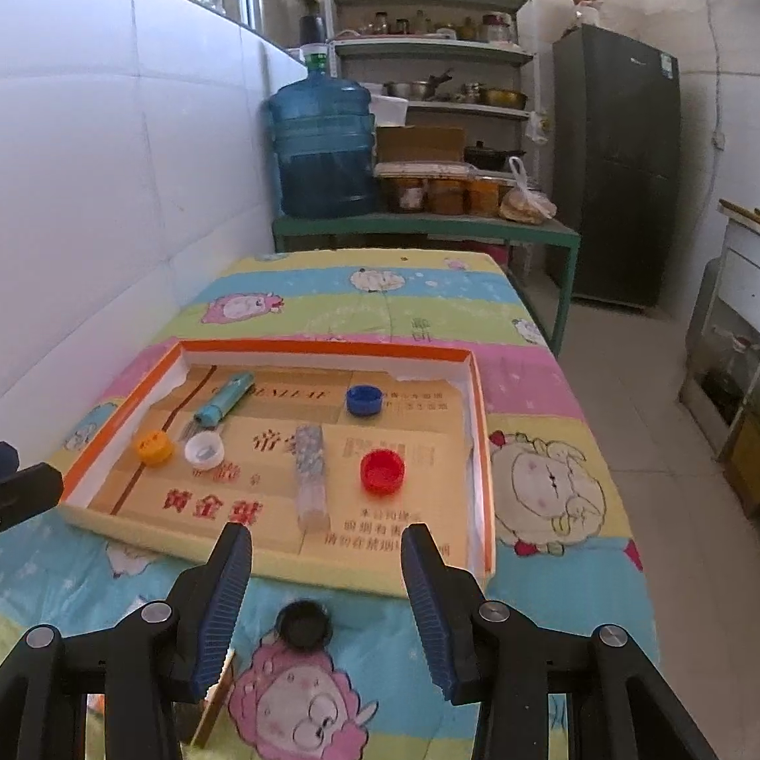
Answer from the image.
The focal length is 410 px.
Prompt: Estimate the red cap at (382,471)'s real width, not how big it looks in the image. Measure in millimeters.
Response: 31

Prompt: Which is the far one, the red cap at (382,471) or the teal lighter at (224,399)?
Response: teal lighter

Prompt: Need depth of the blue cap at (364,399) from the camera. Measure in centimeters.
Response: 35.2

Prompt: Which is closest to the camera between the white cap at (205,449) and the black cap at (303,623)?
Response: black cap

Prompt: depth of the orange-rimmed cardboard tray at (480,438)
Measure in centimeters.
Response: 27.7

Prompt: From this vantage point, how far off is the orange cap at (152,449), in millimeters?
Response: 308

